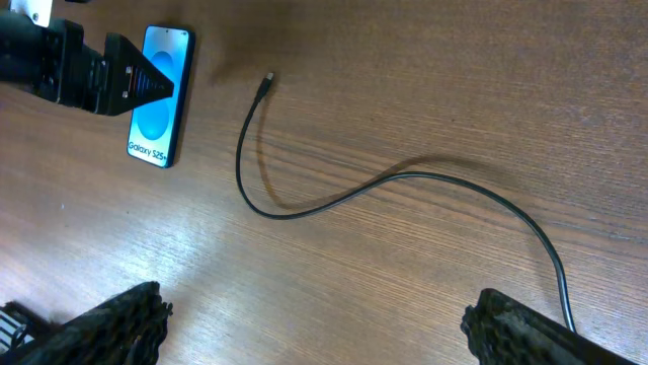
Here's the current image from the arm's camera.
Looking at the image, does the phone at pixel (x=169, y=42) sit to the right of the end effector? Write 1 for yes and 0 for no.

0

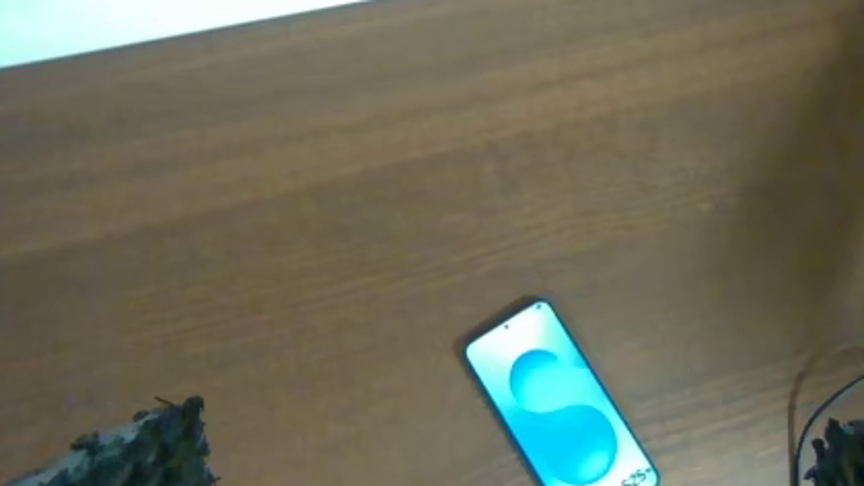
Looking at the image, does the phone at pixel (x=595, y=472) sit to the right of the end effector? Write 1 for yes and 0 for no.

1

